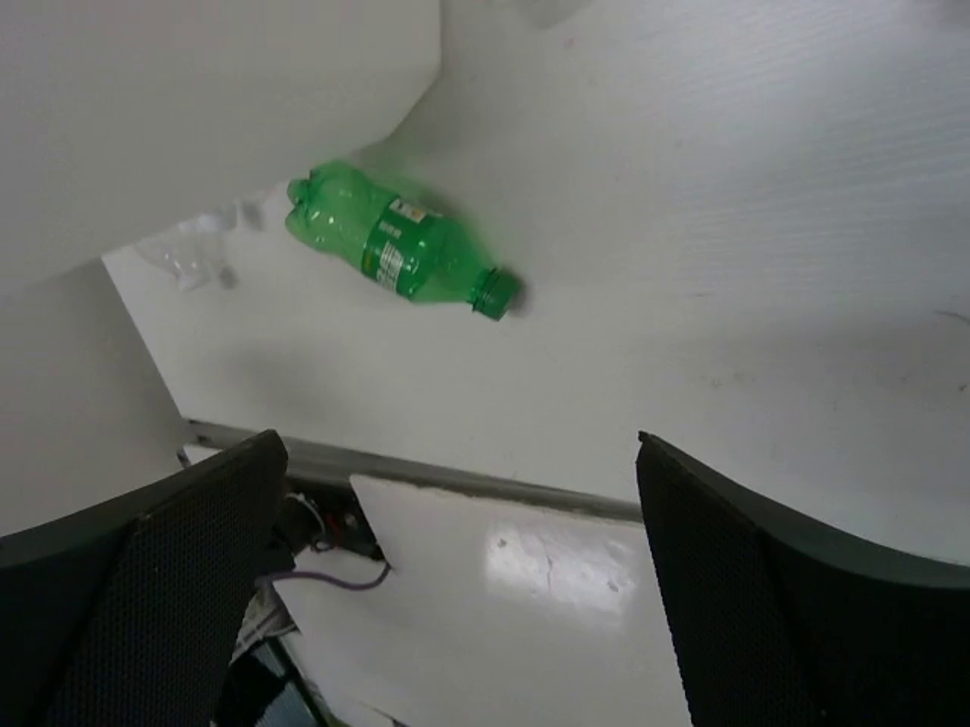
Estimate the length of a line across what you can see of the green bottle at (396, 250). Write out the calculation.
True span ≈ 5.5 cm
Opposite edges: (379, 284), (419, 207)
Span in the image = √((419 - 379)² + (284 - 207)²) = 87 px
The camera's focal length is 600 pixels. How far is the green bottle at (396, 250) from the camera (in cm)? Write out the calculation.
Depth = focal length · true span / span in the image = 600 · 5.5 / 87 = 37.9 cm
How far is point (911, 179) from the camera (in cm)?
24.9
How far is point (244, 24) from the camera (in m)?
0.23
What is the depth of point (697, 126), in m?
0.29
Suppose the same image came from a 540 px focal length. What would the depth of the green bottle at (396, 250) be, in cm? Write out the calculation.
Depth = focal length · true span / span in the image = 540 · 5.5 / 87 = 34.1 cm
